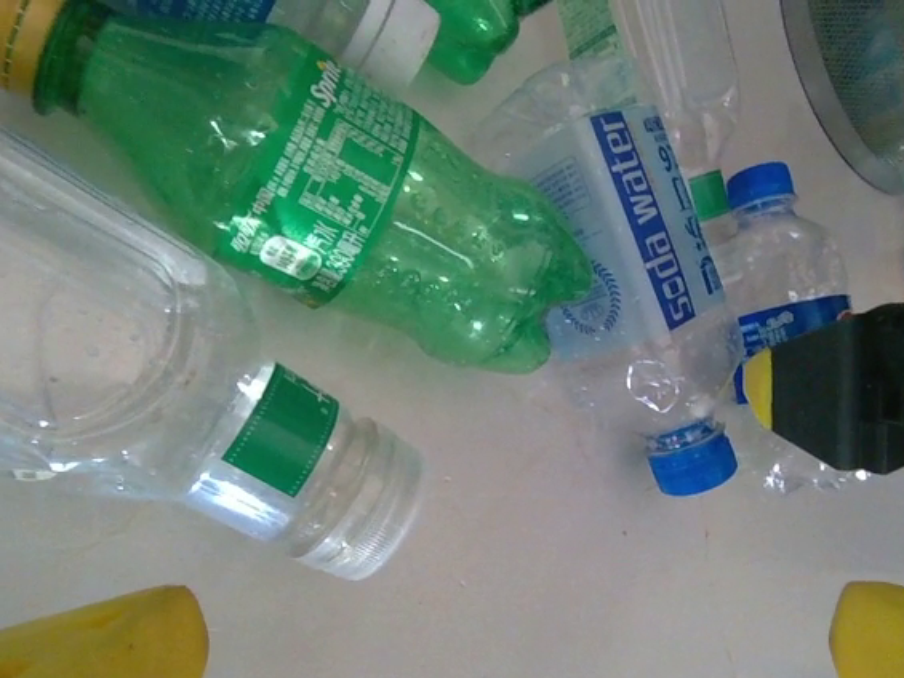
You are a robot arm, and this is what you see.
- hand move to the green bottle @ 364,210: Left 0.036 metres / up 0.044 metres / forward 0.084 metres
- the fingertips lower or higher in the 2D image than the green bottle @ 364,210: Lower
